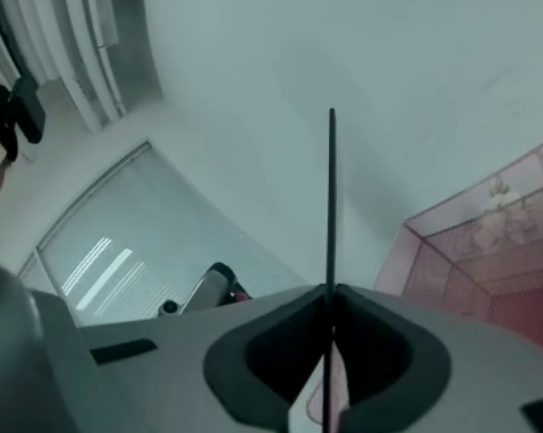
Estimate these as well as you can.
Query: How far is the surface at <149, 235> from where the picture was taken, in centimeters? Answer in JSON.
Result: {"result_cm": 113.8}
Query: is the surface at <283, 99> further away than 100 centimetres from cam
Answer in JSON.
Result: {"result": false}
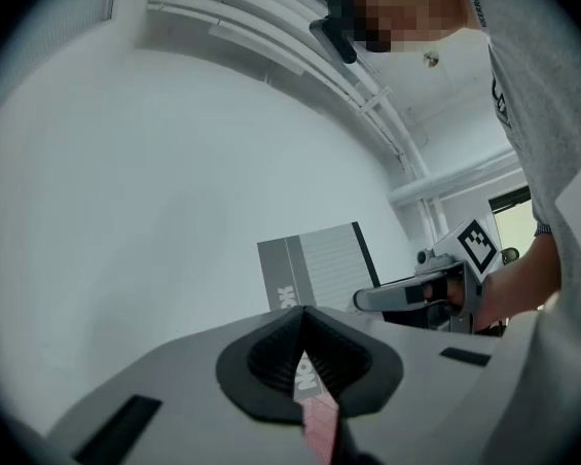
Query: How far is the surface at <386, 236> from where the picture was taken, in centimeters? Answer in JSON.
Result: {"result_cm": 127.6}
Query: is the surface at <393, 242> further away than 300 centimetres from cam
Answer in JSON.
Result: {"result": false}
